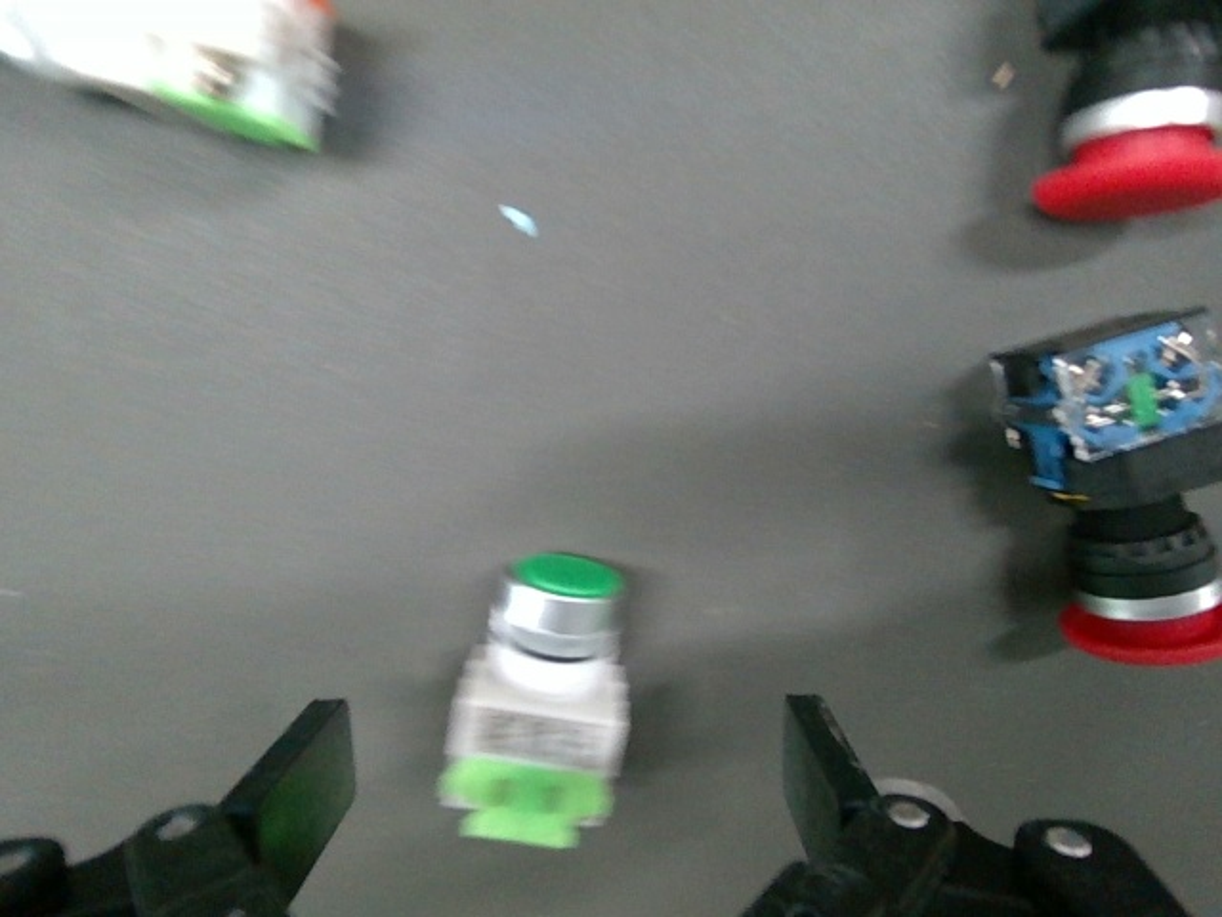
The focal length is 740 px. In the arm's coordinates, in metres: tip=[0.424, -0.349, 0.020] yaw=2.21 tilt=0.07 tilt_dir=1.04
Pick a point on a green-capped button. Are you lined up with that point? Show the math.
Green-capped button: pixel (539, 707)
Spot straight below the gripper: (570, 741)
Gap right in the image ~ -0.007 m
Gap up in the image ~ 0.008 m
Image right, in the arm's axes = (cos(yaw), sin(yaw)) = (cos(2.21), sin(2.21)) = (-0.597, 0.803)
Image up, in the arm's axes = (-sin(yaw), cos(yaw)) = (-0.803, -0.597)
Move = gap right * image right + gap up * image up = -0.007 * (-0.597, 0.803) + 0.008 * (-0.803, -0.597) = (-0.002, -0.010) m
Target = tip + move = (0.424, -0.349) + (-0.002, -0.010) = (0.422, -0.359) m
Length of the move = sqrt((-0.002)**2 + (-0.010)**2) = 0.010 m
Lined up (within 0.02 m)? 0.010 < 0.02, so yes
